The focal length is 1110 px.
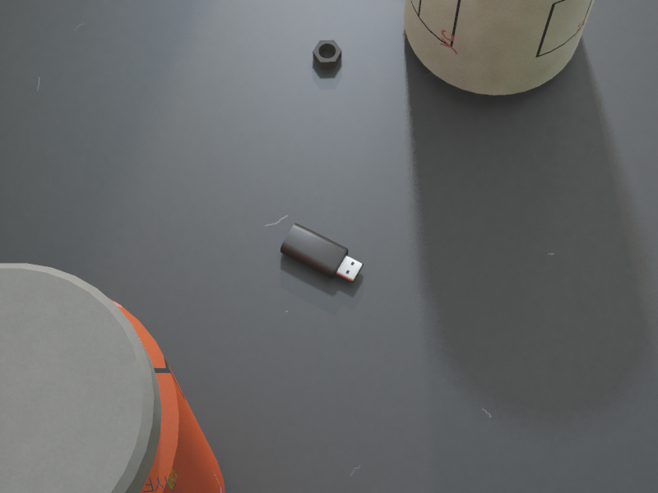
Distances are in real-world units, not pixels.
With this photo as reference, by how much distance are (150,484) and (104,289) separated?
0.522 ft

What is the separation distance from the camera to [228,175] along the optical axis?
16.07 inches

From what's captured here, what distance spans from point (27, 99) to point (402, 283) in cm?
16.0

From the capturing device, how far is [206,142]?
0.413m

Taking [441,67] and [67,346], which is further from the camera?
[441,67]

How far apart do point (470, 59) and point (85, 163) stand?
0.478 ft

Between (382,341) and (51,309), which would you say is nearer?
(51,309)

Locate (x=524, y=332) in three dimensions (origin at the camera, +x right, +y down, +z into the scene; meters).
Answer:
(0.068, 0.030, 0.385)

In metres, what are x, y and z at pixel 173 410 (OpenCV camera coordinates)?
(-0.035, 0.037, 0.250)

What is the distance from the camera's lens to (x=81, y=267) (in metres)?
0.395

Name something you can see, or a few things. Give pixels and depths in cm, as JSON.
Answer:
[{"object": "nut", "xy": [326, 47], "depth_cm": 42.6}]

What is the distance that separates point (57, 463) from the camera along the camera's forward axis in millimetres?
227

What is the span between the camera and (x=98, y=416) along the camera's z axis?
0.230 metres

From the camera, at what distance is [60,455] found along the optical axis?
0.746 feet

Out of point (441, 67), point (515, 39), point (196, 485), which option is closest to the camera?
point (196, 485)

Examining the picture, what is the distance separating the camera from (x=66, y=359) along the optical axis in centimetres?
23.5

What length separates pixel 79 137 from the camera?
41.5cm
